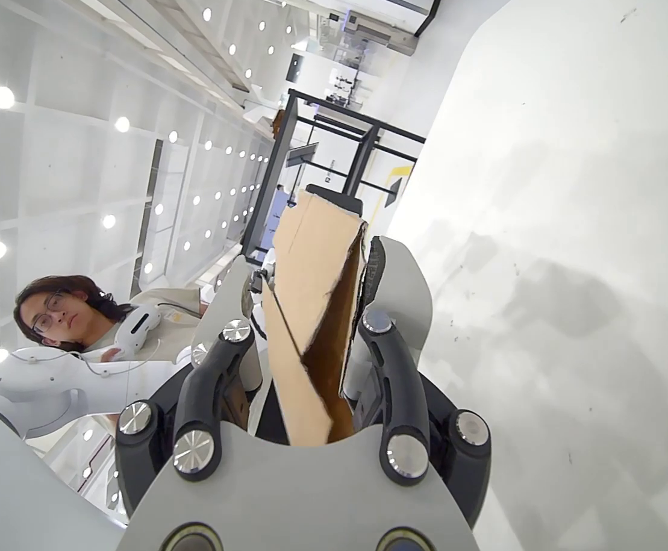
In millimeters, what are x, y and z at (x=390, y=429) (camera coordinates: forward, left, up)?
(67, -12, -34)

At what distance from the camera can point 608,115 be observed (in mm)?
197

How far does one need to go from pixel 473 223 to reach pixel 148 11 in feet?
15.94

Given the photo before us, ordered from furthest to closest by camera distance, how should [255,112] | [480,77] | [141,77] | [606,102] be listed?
[255,112]
[141,77]
[480,77]
[606,102]

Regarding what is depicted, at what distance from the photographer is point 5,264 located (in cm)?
266.1

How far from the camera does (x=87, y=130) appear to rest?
305.3 cm

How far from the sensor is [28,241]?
111.21 inches

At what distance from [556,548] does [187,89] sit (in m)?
5.85

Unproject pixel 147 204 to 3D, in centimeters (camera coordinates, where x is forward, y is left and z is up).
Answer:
(443.5, 310.6, 114.4)

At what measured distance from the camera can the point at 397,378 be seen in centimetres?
7.8

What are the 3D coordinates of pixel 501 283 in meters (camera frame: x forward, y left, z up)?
(0.267, -0.148, -0.009)

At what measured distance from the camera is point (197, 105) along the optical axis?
467.7 centimetres

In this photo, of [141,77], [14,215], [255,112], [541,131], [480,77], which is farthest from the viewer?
[255,112]

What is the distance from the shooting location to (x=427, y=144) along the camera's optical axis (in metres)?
0.55

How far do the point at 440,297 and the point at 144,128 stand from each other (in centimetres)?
502.3

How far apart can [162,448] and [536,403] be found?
0.23m

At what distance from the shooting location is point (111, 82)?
3.13 metres

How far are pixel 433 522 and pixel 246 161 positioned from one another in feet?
23.42

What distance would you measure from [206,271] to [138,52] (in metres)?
4.05

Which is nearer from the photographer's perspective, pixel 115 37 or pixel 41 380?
pixel 41 380

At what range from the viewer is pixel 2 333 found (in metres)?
2.82

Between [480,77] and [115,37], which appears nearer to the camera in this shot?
[480,77]

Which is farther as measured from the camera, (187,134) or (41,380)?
(187,134)
